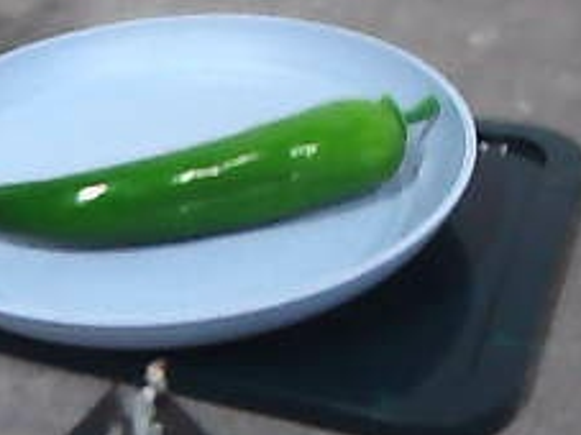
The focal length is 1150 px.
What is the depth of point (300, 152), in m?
0.362
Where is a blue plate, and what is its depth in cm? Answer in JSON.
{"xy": [37, 113], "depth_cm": 44.5}
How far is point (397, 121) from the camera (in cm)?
36.9
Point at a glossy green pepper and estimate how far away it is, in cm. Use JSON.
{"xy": [180, 177], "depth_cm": 35.9}
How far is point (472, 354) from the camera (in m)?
0.317
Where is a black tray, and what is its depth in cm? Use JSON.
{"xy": [451, 318], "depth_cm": 33.1}
